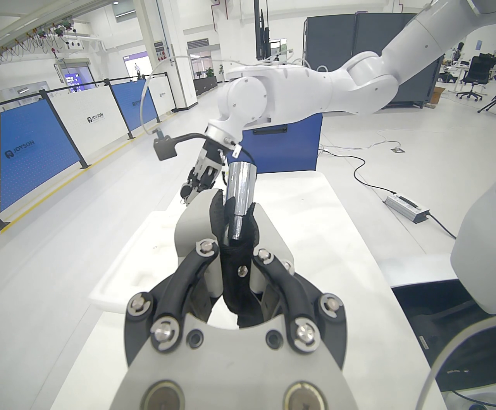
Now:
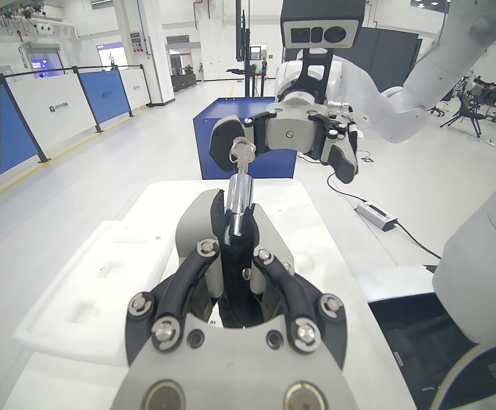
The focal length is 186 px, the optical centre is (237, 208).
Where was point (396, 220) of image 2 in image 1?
[428, 212]
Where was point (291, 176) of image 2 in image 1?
[314, 168]
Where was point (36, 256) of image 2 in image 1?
[84, 249]
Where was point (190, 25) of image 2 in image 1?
[209, 28]
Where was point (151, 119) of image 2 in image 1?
[177, 123]
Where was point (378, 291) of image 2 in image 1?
[402, 277]
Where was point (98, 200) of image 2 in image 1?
[135, 199]
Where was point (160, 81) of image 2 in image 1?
[184, 86]
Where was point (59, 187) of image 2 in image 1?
[100, 190]
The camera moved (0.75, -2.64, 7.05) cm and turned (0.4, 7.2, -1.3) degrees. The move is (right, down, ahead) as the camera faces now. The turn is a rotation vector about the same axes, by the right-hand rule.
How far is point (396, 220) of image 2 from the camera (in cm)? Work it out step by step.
In image 1: (428, 212)
Lens distortion: too large to triangulate
Depth by eye ≈ 133.4 cm
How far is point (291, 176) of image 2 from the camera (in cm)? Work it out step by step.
In image 1: (314, 168)
Lens distortion: small
With the camera's turn undone = (314, 168) rotated by (-0.4, -7.2, 1.3) degrees = (289, 172)
Parallax in y = 172 - 176 = -4 px, too small to triangulate
Depth by eye ≈ 78.8 cm
